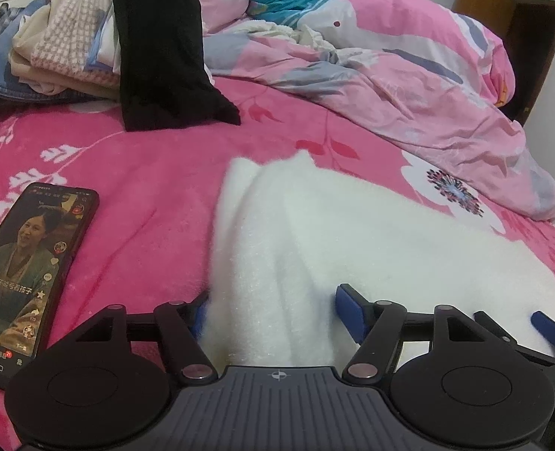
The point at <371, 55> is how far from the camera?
The camera is separated from the point at <371, 55> by 59.1 cm.
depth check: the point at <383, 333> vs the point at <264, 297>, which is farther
Of the point at <383, 333> and the point at <264, 297>, the one with the larger depth is the point at <264, 297>.
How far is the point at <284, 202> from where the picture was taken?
From the lens, the point at <284, 202> is about 19.0 cm away.
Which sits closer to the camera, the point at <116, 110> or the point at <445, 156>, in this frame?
In the depth comparison of the point at <116, 110> and the point at <445, 156>, the closer one is the point at <116, 110>.
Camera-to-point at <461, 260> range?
The point at <461, 260> is at a depth of 21.2 cm.
